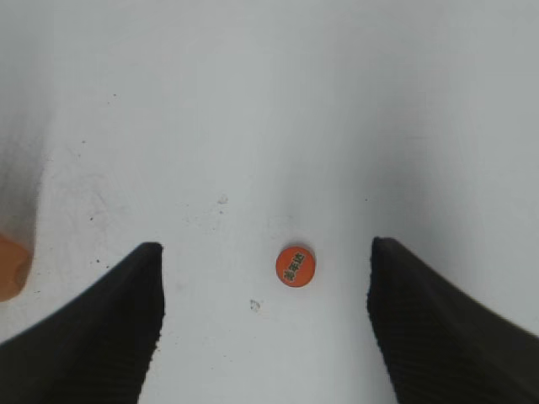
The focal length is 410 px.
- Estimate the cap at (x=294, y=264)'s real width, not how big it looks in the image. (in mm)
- About 29 millimeters.
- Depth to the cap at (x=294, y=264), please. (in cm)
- About 29.8 centimeters.
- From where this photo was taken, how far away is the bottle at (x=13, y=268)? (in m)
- About 0.322 meters.
